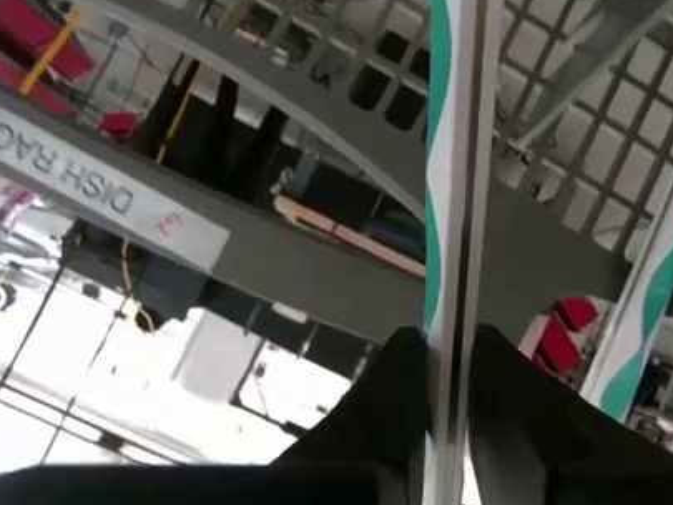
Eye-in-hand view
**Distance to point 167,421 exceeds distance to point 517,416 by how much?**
approximately 326.1 cm

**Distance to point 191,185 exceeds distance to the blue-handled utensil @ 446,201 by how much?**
approximately 6.5 cm

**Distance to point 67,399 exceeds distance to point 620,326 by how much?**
approximately 316.4 cm

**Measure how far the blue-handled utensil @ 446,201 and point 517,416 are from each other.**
approximately 3.3 cm

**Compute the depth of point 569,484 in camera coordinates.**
approximately 5.4 cm

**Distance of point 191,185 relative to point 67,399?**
approximately 360.2 cm

